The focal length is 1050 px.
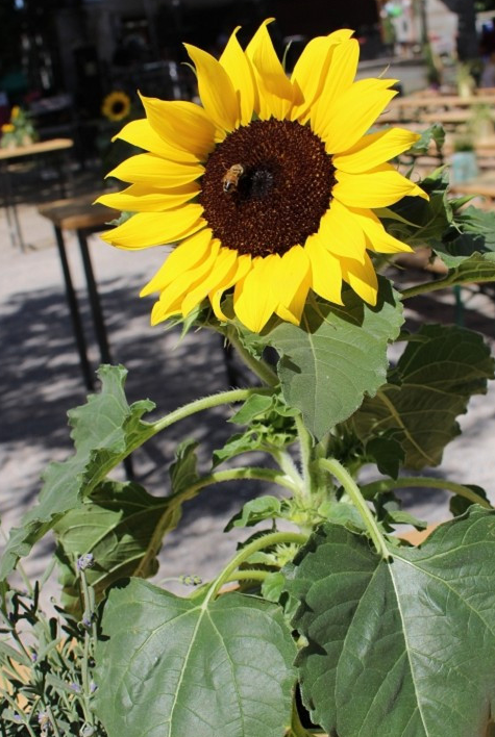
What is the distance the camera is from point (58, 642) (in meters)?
1.08

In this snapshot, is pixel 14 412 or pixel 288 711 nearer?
pixel 288 711

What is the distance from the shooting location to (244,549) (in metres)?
1.05

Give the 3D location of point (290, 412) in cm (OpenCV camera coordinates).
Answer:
(4, 4, 106)

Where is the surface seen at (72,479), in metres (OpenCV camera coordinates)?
(-0.17, 0.11, 1.04)

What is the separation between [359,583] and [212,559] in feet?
9.67

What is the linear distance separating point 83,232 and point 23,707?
3905mm

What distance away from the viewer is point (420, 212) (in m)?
0.97

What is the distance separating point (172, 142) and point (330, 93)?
0.48ft

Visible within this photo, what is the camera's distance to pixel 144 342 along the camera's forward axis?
6.70 m

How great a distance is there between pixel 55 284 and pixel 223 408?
13.6 ft

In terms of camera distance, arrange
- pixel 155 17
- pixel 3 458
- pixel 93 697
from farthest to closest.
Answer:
pixel 155 17, pixel 3 458, pixel 93 697

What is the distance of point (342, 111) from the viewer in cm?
92

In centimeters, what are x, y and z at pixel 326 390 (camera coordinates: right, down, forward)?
(6, 2, 83)

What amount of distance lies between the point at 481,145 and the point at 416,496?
506 centimetres

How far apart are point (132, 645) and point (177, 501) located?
25cm

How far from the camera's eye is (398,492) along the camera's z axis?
408 cm

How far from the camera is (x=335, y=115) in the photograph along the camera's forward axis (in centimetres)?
93

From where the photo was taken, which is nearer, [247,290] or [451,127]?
[247,290]

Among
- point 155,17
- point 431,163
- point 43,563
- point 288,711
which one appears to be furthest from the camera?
point 155,17

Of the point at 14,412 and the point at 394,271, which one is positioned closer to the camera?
the point at 14,412

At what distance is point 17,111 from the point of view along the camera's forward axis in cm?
1136

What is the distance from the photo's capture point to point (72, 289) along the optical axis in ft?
19.7
